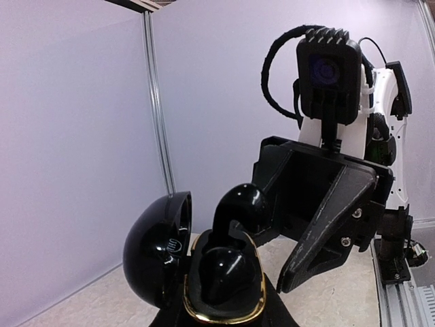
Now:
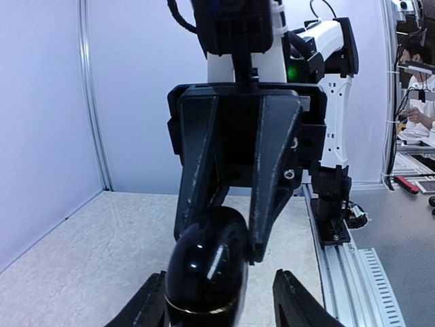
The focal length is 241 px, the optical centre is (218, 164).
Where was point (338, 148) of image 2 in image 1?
[399, 189]
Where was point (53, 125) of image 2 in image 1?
[127, 167]
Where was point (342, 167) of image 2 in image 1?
[404, 207]
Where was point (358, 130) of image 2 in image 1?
[418, 167]
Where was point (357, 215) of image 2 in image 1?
[418, 253]
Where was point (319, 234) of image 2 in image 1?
[381, 274]
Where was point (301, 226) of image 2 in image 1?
[364, 266]
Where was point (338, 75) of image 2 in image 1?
[395, 117]
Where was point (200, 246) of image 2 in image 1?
moved
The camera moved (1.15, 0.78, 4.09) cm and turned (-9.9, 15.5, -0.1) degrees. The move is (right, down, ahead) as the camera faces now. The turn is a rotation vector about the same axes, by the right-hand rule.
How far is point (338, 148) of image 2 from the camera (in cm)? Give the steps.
Match in image 1: (399, 189)
Lens distortion: too large to triangulate
Depth by eye ≈ 44.7 cm
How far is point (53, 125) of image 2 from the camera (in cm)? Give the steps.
Match in image 1: (127, 167)
Lens distortion: too large to triangulate
Depth by eye ≈ 63.7 cm
